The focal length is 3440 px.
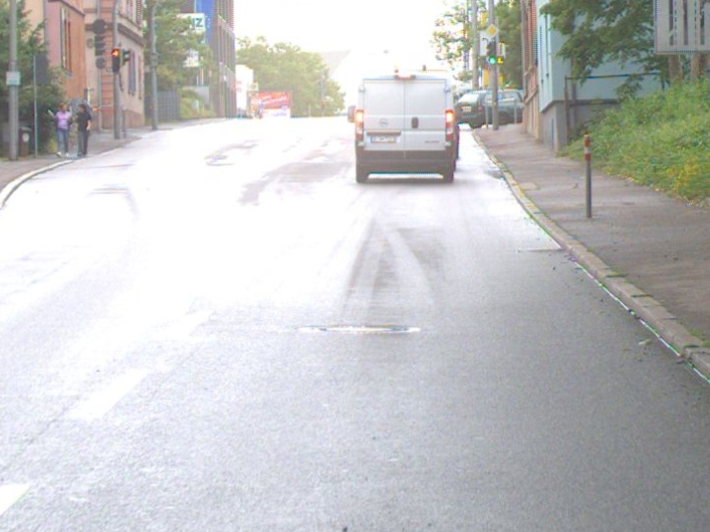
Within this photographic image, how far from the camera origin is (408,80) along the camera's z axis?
6977cm

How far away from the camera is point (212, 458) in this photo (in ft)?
49.7

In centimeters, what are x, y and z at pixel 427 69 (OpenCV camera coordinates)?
(147, -395, 6979)

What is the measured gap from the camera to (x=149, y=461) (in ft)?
49.2

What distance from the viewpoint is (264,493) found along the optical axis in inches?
537

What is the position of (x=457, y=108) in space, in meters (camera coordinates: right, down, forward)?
(2.07, -3.17, 69.81)

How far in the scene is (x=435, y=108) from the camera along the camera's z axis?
229 feet

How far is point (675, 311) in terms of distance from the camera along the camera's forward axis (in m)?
24.7

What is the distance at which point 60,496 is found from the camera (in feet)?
44.7

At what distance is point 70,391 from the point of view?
18.3m

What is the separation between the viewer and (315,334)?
2285cm
